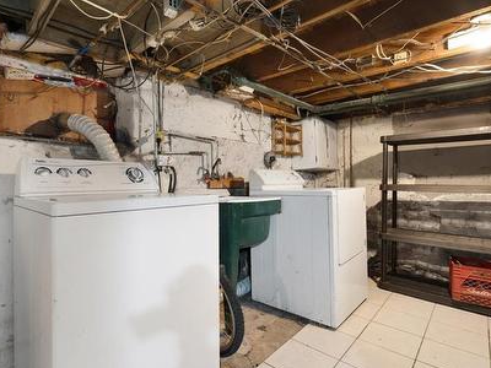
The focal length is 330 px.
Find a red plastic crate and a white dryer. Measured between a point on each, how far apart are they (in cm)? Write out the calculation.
Red plastic crate: at (483, 283), depth ≈ 218.7 cm
White dryer: at (311, 249), depth ≈ 201.0 cm
Offset across the image ≈ 123.2 cm
Depth offset = 218.7 - 201.0 = 17.7 cm
Total distance = sqrt(offset across the image^2 + depth offset^2) = sqrt(123.2^2 + 17.7^2) = 124.5 cm
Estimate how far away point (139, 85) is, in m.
1.919
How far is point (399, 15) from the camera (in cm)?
167.4
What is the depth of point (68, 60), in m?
1.755
